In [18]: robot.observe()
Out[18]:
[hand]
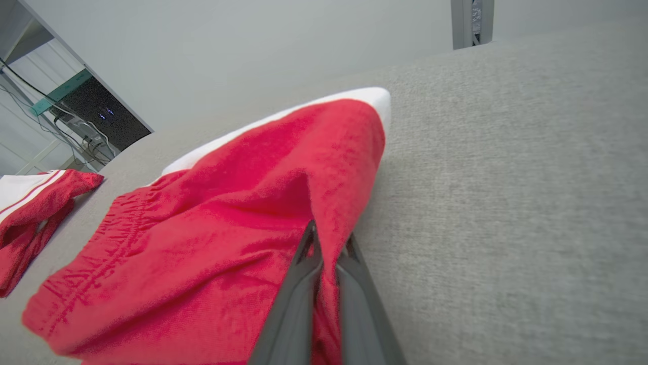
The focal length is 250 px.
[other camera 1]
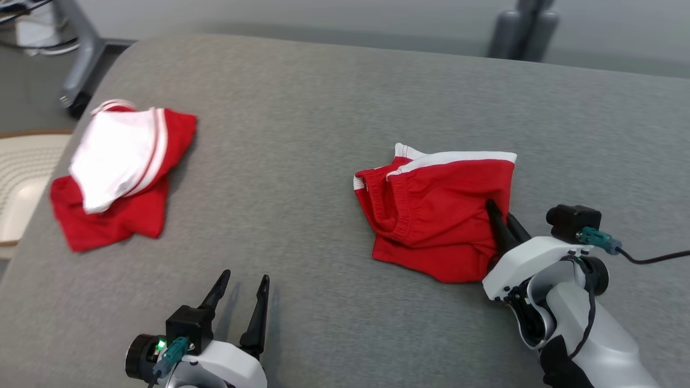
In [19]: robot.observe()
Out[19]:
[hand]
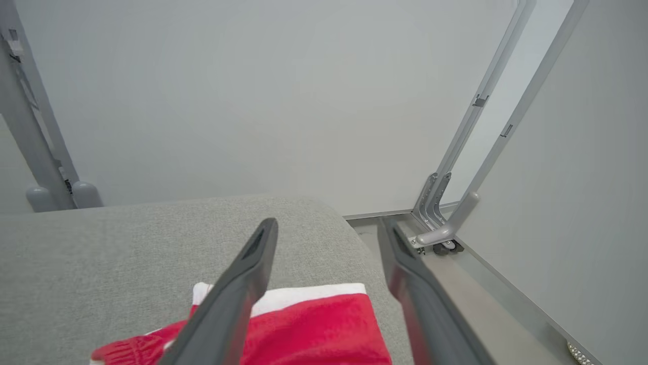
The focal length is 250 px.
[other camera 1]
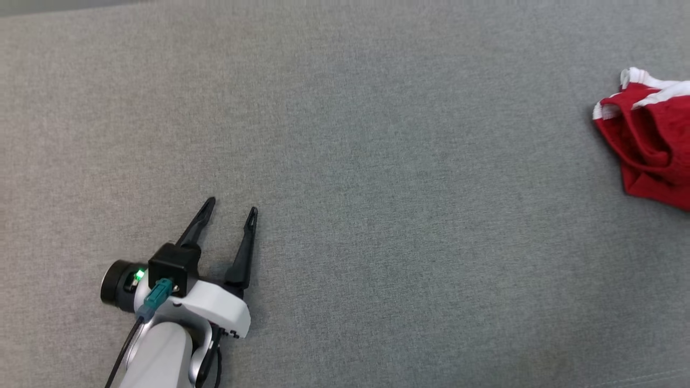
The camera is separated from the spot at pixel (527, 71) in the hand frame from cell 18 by 15.4 cm.
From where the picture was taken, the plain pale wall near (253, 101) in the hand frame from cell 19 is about 51.1 cm away.
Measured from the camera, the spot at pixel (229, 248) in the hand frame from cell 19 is 24.7 cm away.
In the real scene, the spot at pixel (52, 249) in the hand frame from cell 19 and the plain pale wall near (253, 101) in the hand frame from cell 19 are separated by 40.6 cm, point to point.
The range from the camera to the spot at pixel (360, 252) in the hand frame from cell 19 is 28.4 cm.
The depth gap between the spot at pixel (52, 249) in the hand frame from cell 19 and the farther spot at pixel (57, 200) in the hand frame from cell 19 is 27.0 cm.
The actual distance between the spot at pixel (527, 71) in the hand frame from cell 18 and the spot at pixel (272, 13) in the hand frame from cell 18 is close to 49.7 cm.
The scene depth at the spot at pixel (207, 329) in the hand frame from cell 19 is 6.0 cm.
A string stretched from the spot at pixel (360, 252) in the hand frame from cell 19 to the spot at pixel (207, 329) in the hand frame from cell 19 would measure 23.6 cm.
